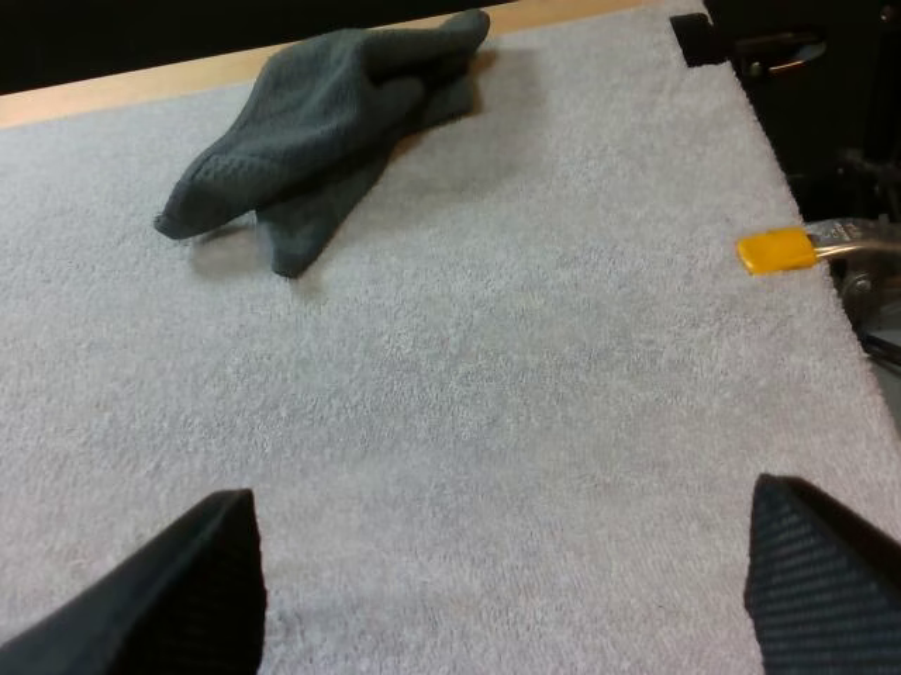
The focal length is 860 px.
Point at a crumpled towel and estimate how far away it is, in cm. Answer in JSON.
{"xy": [323, 127], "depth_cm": 50.9}
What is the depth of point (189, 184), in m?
0.49
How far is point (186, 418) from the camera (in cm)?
42.5
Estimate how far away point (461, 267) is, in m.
0.47
